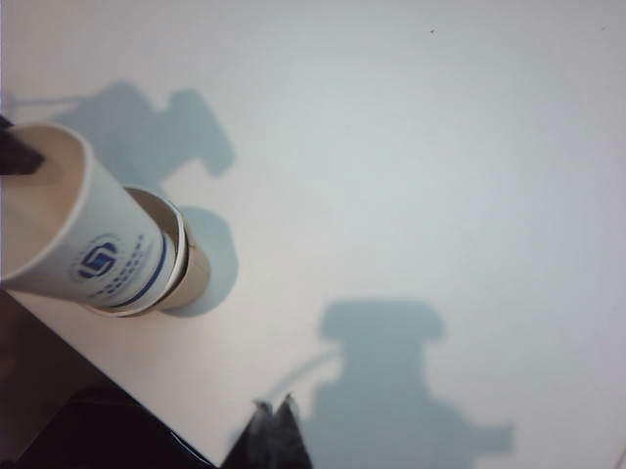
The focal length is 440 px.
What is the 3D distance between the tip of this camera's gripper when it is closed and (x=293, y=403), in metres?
0.253

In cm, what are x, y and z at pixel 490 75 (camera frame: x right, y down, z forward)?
(15.3, -14.1, 39.9)

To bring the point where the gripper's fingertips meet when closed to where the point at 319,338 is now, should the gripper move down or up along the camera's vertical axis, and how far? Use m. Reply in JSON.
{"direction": "down", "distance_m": 0.044}

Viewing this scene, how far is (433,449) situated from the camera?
0.327 metres

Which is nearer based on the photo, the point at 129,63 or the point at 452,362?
the point at 452,362

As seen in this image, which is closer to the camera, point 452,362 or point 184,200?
point 452,362

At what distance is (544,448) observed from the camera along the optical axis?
1.075 feet

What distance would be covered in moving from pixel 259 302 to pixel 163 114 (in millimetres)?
183

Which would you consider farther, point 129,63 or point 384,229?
point 129,63

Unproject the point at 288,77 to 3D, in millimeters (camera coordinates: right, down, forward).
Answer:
(-27, -138, 396)

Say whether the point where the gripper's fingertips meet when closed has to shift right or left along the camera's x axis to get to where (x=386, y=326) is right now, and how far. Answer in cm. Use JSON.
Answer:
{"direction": "right", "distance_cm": 6.2}

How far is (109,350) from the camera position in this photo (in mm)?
339

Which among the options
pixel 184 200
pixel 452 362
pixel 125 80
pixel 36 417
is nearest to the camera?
pixel 452 362

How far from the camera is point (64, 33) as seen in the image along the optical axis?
40.3 cm

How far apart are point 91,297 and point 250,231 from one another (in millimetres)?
160

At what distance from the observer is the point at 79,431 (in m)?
0.876

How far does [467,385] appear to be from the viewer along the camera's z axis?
1.107ft

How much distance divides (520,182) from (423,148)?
0.283 ft

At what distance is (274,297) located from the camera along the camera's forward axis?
35.0 centimetres

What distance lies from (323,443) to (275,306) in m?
0.105

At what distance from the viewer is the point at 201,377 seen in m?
0.336

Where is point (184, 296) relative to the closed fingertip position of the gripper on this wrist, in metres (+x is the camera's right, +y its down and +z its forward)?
(-0.081, 0.005, 0.202)

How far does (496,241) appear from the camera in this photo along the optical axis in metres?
0.364

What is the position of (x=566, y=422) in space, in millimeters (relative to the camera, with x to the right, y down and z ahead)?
(185, 141, 332)

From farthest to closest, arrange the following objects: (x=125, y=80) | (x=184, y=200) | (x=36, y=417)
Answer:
(x=36, y=417)
(x=125, y=80)
(x=184, y=200)

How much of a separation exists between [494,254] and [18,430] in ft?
3.753

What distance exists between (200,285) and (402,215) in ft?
0.558
